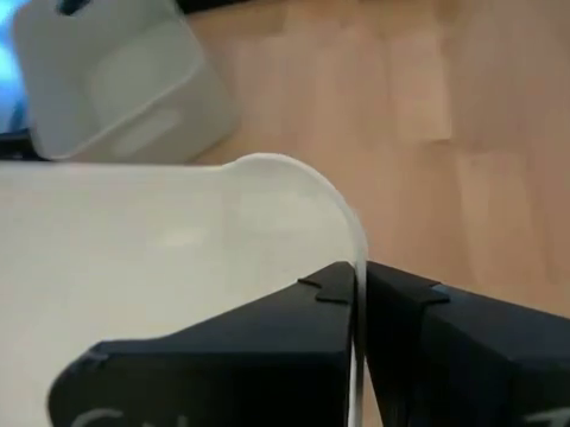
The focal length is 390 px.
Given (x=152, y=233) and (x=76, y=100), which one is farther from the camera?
(x=76, y=100)

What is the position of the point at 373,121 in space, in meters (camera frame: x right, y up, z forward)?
(0.067, 0.070, 0.287)

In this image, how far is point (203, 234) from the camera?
0.161m

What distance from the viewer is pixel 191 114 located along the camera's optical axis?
12.13 inches

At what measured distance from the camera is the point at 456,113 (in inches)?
10.63

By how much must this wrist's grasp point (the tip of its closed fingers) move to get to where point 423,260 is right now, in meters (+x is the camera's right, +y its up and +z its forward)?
(0.068, -0.010, 0.130)

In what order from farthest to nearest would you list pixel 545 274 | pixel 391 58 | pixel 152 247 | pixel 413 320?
1. pixel 391 58
2. pixel 545 274
3. pixel 152 247
4. pixel 413 320

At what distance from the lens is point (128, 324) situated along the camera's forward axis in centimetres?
17.1

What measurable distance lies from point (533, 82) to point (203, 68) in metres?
0.239

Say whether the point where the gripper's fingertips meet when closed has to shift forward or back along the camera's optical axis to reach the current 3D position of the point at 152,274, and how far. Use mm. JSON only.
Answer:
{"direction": "forward", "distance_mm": 61}

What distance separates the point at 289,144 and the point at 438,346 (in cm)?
25.9

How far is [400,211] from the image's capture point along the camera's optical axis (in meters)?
0.253

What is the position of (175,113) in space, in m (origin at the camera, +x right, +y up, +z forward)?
(-0.083, 0.076, 0.300)

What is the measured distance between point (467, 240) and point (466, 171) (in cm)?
4.9

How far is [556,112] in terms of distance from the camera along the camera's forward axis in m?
0.244

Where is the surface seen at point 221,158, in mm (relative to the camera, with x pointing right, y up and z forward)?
(-50, 44, 314)

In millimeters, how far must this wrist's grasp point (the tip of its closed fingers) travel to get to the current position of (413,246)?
148

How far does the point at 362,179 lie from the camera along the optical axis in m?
0.270

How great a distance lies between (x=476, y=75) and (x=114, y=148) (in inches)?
11.00

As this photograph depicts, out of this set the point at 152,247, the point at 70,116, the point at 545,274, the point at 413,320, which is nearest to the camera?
the point at 413,320

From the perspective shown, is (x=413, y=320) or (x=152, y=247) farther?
(x=152, y=247)

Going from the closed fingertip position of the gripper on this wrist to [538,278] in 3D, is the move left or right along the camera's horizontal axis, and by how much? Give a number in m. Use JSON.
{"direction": "right", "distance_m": 0.130}

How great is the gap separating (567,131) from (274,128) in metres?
0.207

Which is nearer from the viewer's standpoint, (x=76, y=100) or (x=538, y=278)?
(x=538, y=278)

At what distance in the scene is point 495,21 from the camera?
0.291m

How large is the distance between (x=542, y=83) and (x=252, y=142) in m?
0.217

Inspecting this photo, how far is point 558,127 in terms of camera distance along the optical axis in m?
0.240
